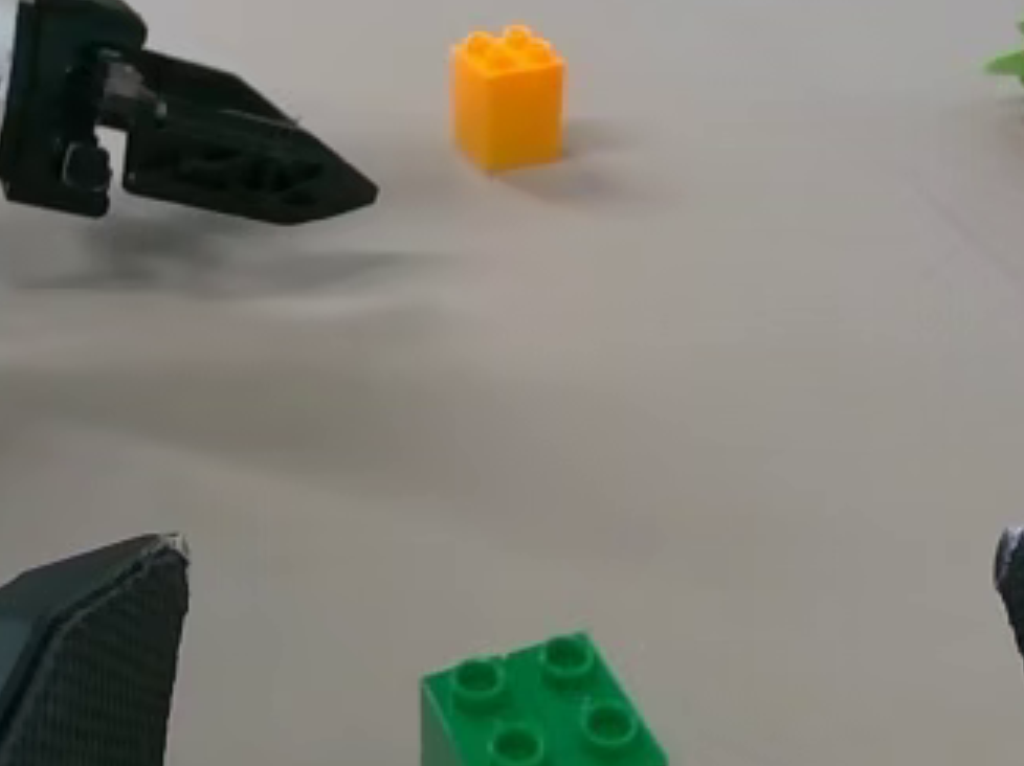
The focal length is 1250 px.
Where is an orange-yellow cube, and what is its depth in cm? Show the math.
Position in the image: (504, 76)
Opposite edges: (508, 29), (508, 167)
Size in the image = 167 - 29 = 138 px
True size ~ 5.0 cm
Distance from the camera = focal length * true size / size in the image = 1250 * 5.0 / 138 = 45.3 cm
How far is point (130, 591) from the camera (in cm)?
8.9
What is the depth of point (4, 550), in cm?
28.6
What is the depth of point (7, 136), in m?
0.350
